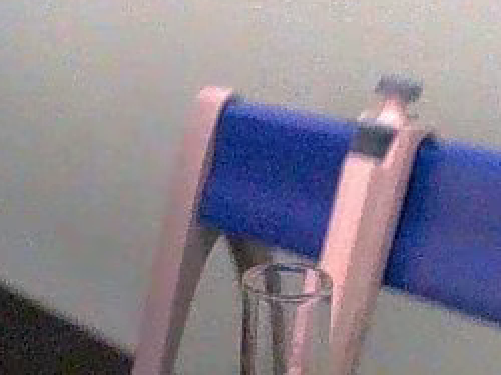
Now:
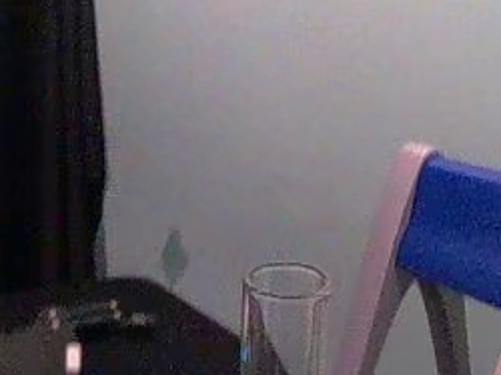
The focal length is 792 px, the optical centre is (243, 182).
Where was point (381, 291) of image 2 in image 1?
[186, 245]
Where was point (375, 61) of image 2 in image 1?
[171, 3]
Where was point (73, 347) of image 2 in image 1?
out of view
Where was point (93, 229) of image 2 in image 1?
out of view
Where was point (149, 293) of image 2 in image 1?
out of view
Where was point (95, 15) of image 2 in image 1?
out of view
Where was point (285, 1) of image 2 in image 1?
out of view
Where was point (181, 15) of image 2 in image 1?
out of view
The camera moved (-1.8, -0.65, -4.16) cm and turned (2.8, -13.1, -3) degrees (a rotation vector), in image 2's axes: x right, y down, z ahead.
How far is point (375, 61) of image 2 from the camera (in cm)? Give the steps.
Match in image 1: (171, 3)
Lens distortion: small
Without the rotation = (171, 3) rotated by (-2.8, 13.1, 3) degrees = (361, 44)
Disparity in y = 44 - 61 = -17 px
Pixels from centre = 44 - 182 = -138 px
Depth = (focal length × move down - pixels from centre × move ahead) / disparity = (792 × (-0.65) - (-138) × (-4.16)) / (-17) = (-514.8 - 574.08) / (-17) = -1088.88 / (-17) = 64.1 cm
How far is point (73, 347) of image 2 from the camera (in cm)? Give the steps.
Match in image 1: out of view, so can't triangulate
Depth ≈ 48.5 cm
